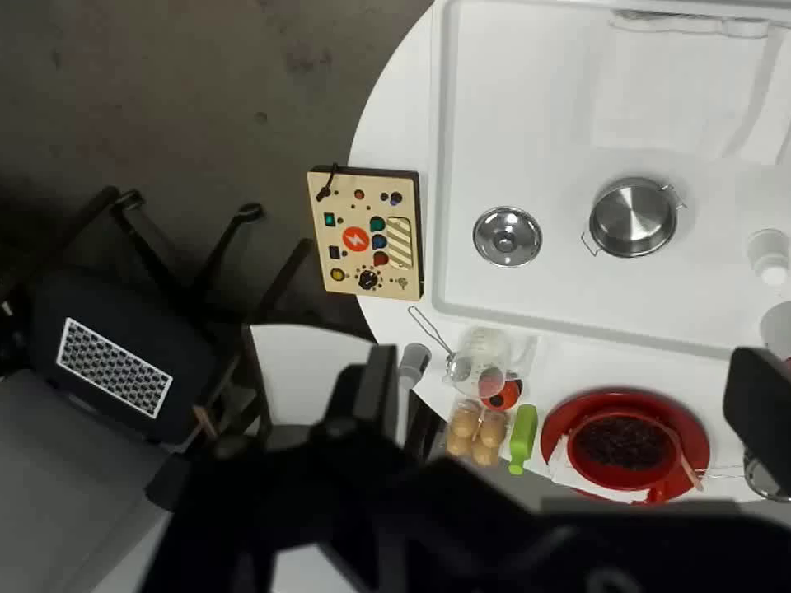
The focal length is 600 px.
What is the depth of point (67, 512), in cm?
159.2
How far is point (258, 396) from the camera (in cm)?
168.5
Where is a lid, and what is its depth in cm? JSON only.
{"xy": [506, 235], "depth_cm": 82.4}
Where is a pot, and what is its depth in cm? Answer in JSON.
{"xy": [633, 217], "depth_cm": 74.3}
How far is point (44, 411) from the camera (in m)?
1.702
